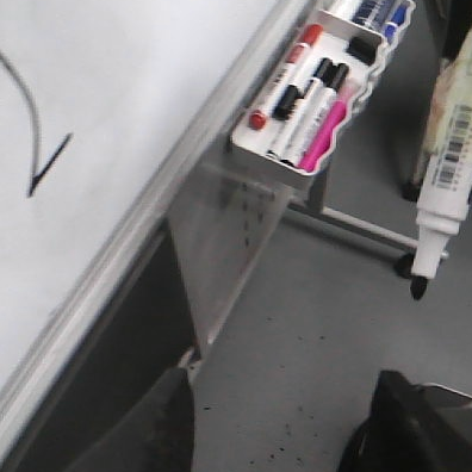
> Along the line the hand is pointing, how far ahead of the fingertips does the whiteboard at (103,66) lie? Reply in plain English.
I'd say 21.6 cm.
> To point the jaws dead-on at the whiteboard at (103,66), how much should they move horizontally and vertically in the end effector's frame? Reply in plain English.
Shift it 8.9 cm to the left and 5.1 cm up.
